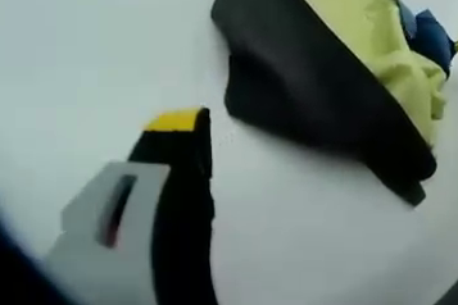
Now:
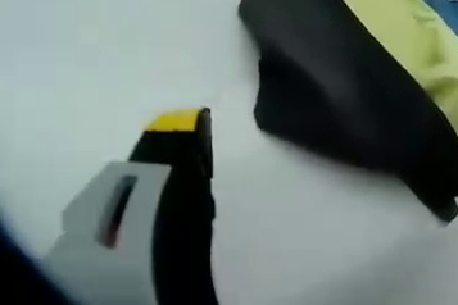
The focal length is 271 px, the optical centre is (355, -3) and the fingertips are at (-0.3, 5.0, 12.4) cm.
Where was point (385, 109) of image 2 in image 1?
[342, 96]
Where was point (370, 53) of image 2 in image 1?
[328, 46]
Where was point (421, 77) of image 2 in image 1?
[374, 66]
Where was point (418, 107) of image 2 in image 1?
[374, 95]
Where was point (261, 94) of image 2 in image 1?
[230, 85]
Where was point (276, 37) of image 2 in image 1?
[244, 36]
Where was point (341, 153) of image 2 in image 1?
[306, 139]
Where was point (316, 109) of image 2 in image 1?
[279, 97]
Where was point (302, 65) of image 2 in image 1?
[268, 60]
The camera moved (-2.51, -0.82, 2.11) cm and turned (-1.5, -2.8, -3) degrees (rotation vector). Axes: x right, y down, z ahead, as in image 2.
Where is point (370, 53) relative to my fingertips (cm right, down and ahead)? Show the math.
Match in image 1: (328, 46)
Lens distortion: small
Without the rotation = (328, 46) rotated by (1.5, 2.8, 3) degrees = (339, 37)
Disparity in x = 339 − 370 = -31 px
Pixels from centre = 339 − 355 = -16 px
Depth = (focal length × move right − pixels from centre × move ahead) / disparity = (271 × (-2.51) − (-16) × 2.11) / (-31) = (-680.21 − (-33.76)) / (-31) = -646.45 / (-31) = 20.9 cm
Right of the camera = (x − centre x) × depth / focal length = (370 − 355) × 20.9 / 271 = 1.2 cm
Down from the camera = (y − centre y) × depth / focal length = (53 − (-3)) × 20.9 / 271 = 4.3 cm
From the fingertips = (right, down, depth) − fingertips = (1.2, 4.3, 20.9) − (-0.3, 5.0, 12.4) = (1.5, -0.7, 8.5) cm
Would the fingertips close on that exact spot? no
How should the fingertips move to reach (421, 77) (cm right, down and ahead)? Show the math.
Match in image 1: (374, 66)
Lens distortion: too large to triangulate
Depth by eye ≈ 19.8 cm
Right of the camera ≈ 5.0 cm
Down from the camera ≈ 6.1 cm
From the fingertips = (right, down, depth) − fingertips = (5.0, 6.1, 19.8) − (-0.3, 5.0, 12.4) = (5.3, 1.1, 7.4) cm
Would the fingertips close on that exact spot? no
